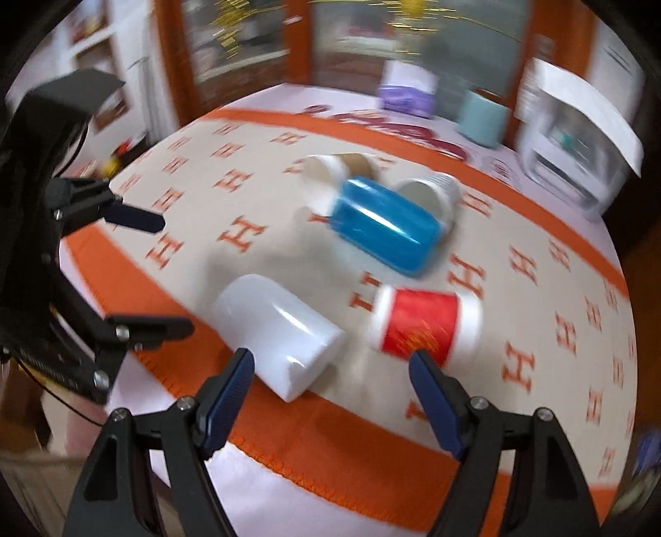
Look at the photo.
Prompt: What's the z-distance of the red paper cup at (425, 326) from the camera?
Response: 16.5 cm

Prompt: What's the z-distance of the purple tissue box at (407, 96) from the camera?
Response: 47.2 cm

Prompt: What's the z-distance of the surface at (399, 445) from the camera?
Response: 16.9 cm

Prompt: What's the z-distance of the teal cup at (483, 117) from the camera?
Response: 39.4 cm

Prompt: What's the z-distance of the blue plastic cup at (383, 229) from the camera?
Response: 22.9 cm

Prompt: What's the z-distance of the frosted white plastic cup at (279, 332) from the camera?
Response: 16.2 cm

